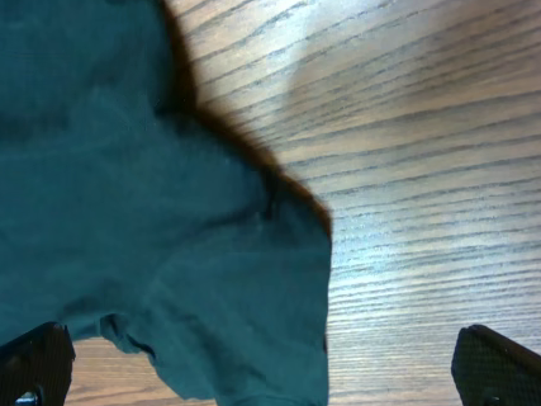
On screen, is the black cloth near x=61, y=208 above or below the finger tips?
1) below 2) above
2
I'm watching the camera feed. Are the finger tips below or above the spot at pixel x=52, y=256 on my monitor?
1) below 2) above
1
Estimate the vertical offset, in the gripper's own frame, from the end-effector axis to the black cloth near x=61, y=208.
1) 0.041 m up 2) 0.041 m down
2
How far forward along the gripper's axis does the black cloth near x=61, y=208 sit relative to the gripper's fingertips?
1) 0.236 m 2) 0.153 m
2
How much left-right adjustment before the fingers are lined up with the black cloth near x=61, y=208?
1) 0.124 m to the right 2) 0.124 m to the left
2
